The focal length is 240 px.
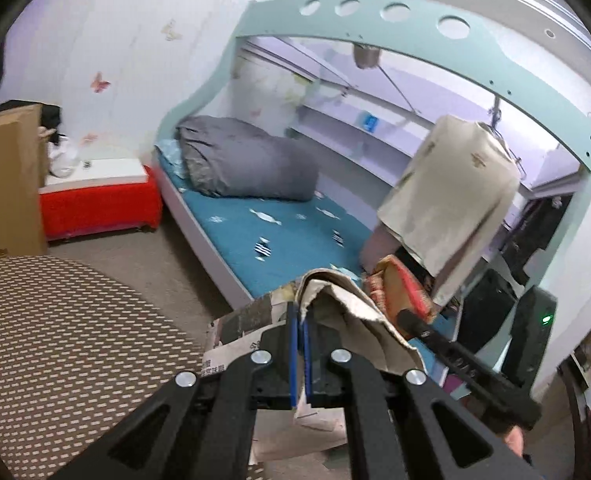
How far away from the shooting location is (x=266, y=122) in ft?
6.17

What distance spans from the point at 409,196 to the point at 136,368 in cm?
93.1

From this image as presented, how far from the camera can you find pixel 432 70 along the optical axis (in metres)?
1.24

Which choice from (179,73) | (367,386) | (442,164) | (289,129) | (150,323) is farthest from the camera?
(289,129)

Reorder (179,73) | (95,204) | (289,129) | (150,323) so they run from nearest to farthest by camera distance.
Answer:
(150,323) → (95,204) → (179,73) → (289,129)

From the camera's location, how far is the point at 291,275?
0.94m

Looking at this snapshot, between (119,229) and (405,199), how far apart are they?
1547 mm

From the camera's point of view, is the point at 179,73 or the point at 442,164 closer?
the point at 442,164

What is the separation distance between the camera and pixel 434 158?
75.0 centimetres

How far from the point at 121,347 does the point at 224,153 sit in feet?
3.73

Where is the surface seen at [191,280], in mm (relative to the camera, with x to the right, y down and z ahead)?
(-580, 223, 1244)

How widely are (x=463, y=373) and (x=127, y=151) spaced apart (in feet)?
5.92

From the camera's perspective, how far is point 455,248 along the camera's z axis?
73.7 centimetres

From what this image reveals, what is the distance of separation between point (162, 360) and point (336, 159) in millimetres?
1892

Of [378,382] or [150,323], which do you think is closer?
[378,382]

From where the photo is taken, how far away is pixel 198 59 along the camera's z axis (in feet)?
3.77

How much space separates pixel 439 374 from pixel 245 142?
1.49 meters

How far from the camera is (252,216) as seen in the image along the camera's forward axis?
47.48 inches

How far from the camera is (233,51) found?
124.4 centimetres

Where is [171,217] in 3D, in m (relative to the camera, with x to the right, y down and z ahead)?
(-0.911, -0.169, 1.607)

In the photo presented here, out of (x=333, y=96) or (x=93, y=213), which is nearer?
(x=93, y=213)

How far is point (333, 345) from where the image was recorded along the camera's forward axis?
8.3 cm

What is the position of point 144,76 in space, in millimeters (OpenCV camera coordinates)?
(-919, -1007, 999)
